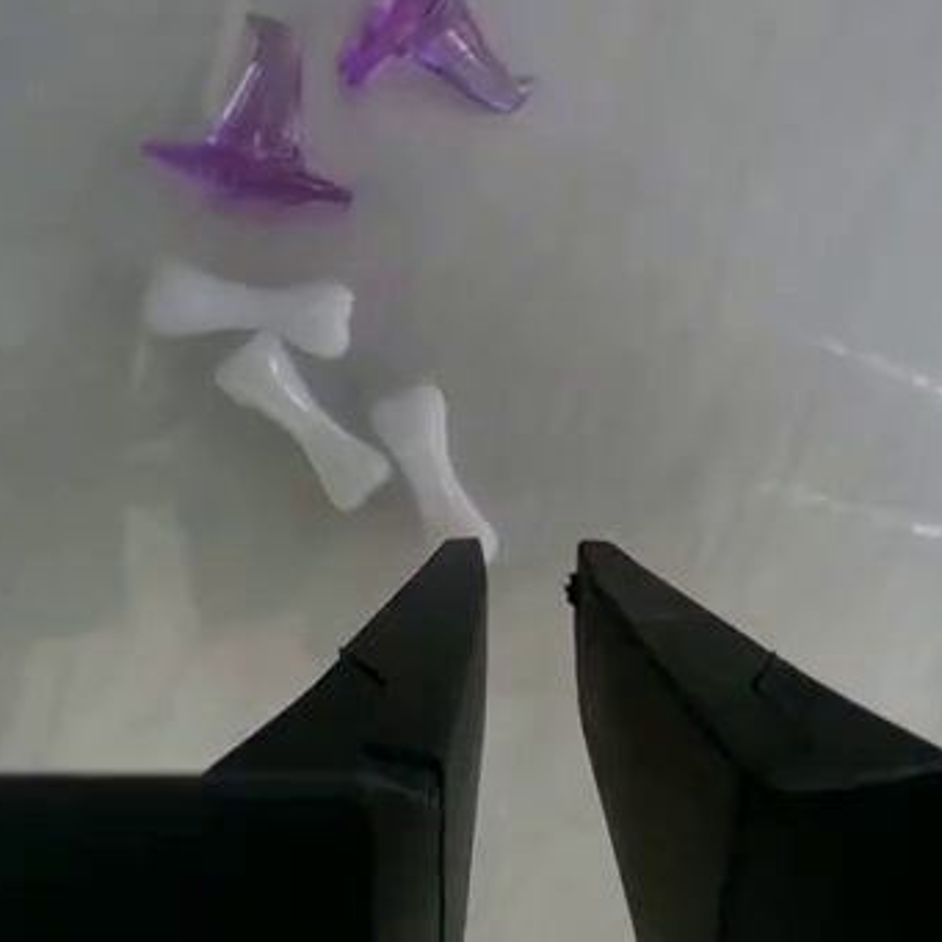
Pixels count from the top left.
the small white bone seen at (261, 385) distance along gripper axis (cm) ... 1.2
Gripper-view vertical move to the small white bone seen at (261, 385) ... up
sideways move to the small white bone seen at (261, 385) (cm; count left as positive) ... 3.6
